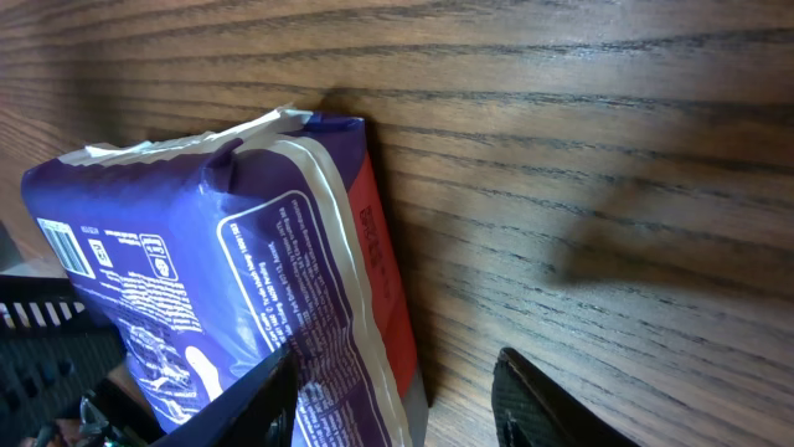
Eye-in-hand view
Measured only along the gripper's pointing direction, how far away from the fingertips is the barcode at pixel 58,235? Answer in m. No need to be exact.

0.04 metres

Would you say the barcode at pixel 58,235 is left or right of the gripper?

left

